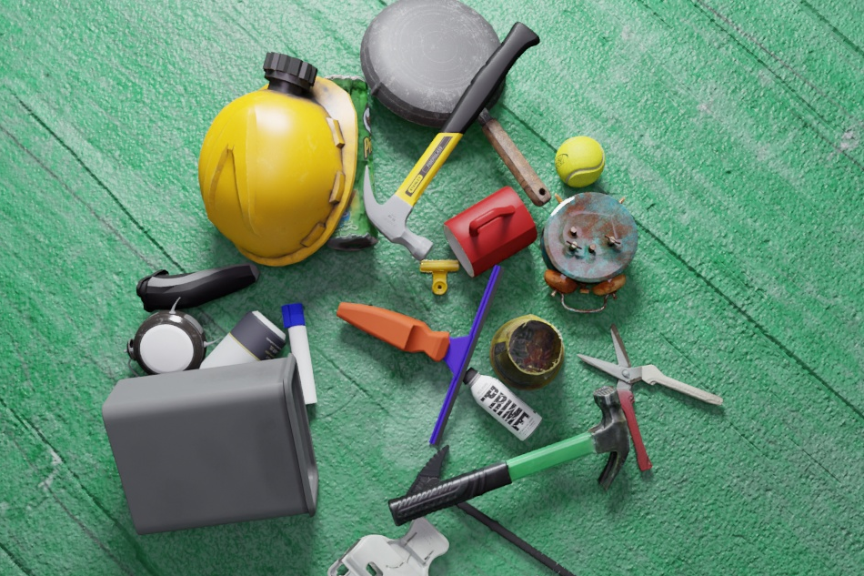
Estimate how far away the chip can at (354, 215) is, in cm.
110.6
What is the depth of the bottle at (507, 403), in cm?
109.0
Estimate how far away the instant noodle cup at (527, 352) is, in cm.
106.3
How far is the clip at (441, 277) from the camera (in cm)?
112.0
